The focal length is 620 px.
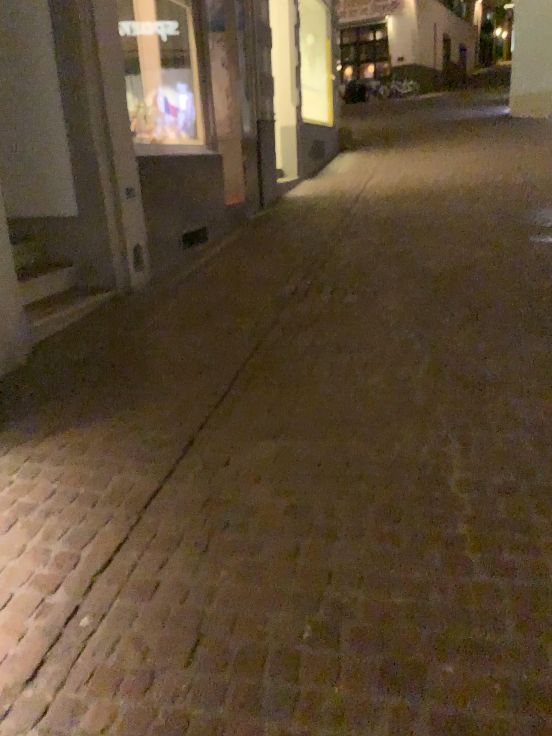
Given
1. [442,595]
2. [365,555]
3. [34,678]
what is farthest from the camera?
[365,555]

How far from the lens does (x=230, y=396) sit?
303 centimetres

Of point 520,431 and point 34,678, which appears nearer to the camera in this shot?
point 34,678

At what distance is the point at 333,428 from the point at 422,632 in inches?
44.1

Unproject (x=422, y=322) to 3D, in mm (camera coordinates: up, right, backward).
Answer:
(232, 906, -3777)

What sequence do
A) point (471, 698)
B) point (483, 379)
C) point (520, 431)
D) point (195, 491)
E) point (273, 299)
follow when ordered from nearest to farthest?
point (471, 698) → point (195, 491) → point (520, 431) → point (483, 379) → point (273, 299)

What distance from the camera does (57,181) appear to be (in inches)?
171

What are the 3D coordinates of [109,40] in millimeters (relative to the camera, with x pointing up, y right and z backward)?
(2139, -1108, -4125)

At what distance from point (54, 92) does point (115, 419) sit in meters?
2.59

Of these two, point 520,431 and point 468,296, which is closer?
point 520,431

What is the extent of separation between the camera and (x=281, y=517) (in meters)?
2.13

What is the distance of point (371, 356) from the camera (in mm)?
3348

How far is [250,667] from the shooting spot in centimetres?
158

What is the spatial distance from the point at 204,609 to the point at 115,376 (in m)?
1.76

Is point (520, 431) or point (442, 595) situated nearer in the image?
point (442, 595)

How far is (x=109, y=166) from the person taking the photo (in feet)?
14.1

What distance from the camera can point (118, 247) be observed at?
443 cm

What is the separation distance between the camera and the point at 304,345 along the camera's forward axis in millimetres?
3574

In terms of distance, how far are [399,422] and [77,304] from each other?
8.38 ft

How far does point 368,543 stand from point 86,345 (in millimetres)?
2346

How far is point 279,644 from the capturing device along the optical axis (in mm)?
1644

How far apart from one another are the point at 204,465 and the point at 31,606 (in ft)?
2.75

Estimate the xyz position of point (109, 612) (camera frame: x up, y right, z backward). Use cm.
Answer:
(-74, -48, -180)
